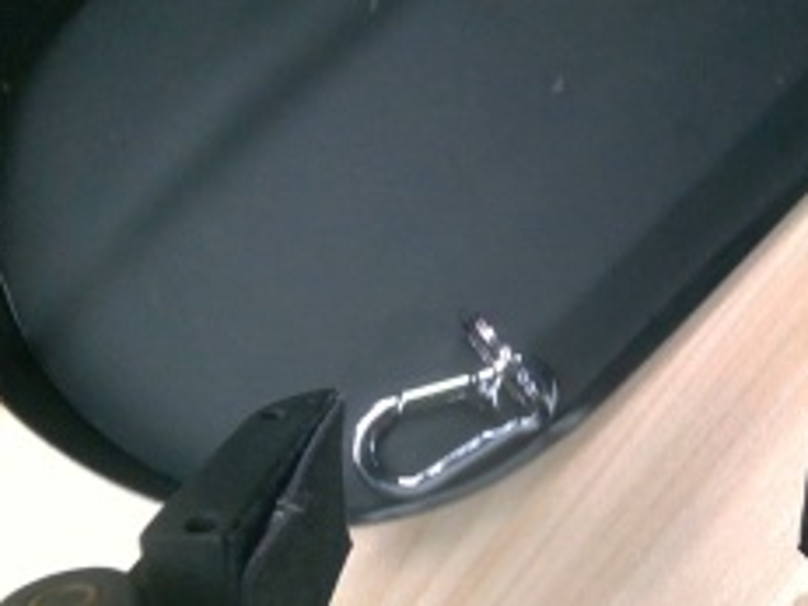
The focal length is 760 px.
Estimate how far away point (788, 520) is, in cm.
18.5
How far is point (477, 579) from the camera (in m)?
0.17
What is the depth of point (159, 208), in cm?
17.3
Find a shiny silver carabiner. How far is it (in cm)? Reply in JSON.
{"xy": [512, 376], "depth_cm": 17.8}
